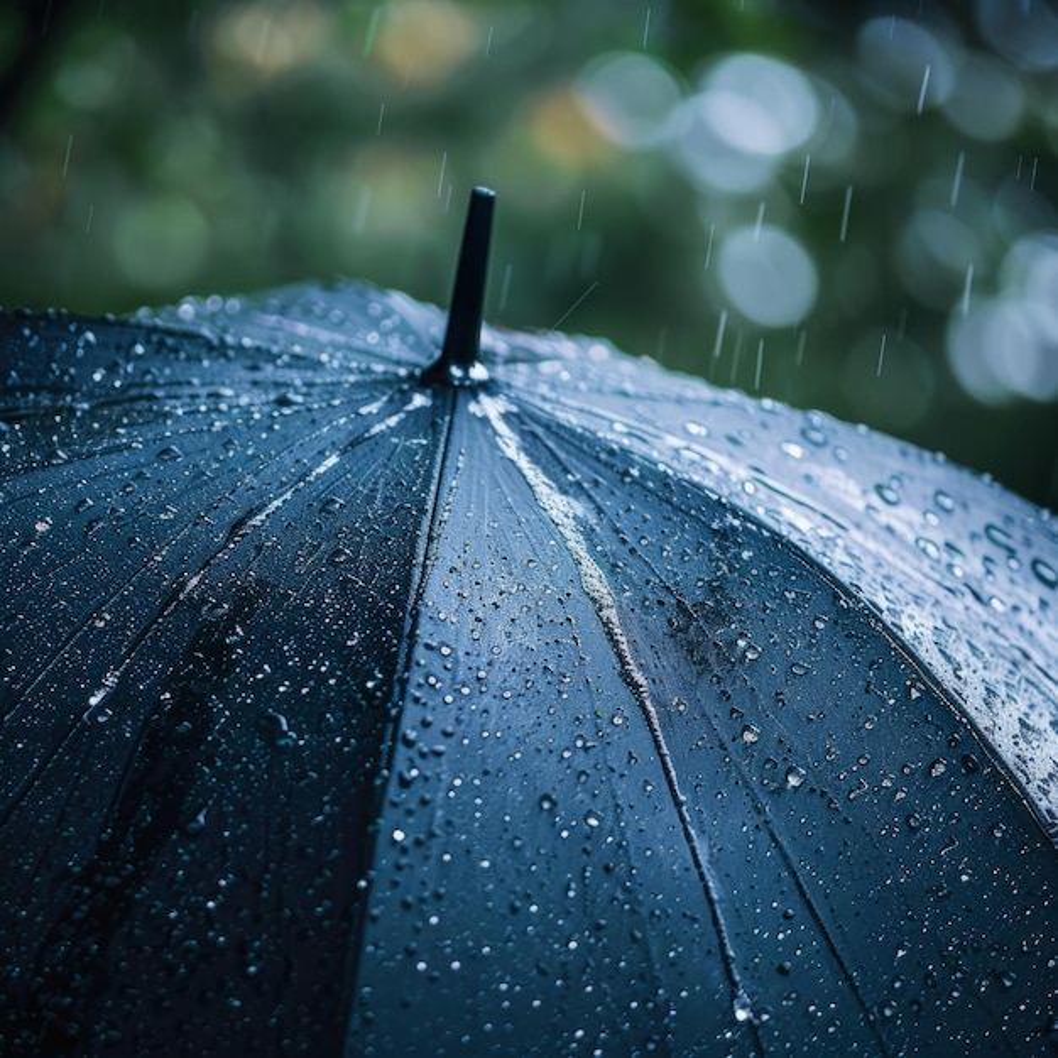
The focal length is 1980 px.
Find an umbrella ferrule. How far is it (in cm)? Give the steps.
Position in the image: (467, 299)
Opposite edges: (453, 384), (484, 188)
Apparent span = sqrt((484 - 453)**2 + (384 - 188)**2) = 198 px
True span ~ 5.8 cm
Depth = focal length * true span / apparent span = 1980 * 5.8 / 198 = 58.0 cm
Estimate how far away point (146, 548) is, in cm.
51.0
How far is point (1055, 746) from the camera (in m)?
0.567
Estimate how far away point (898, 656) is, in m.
0.541
